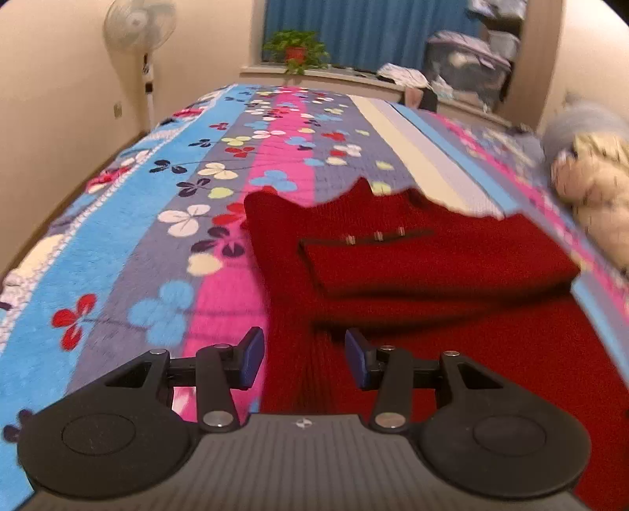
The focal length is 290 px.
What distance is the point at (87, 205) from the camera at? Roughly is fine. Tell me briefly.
348 millimeters.
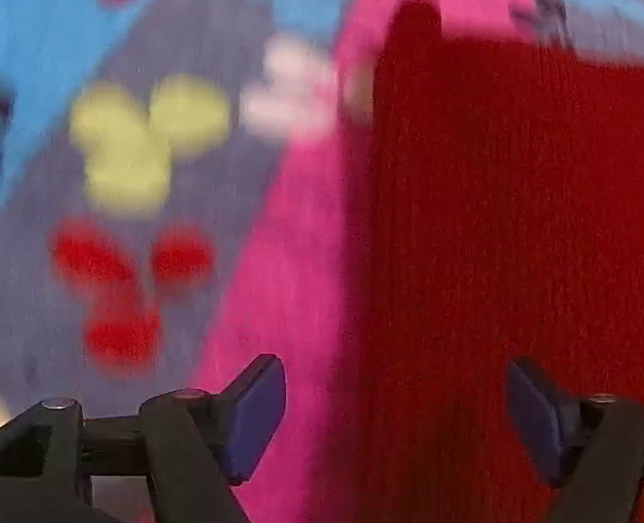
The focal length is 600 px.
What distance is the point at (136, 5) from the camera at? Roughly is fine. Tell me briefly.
271 millimeters.
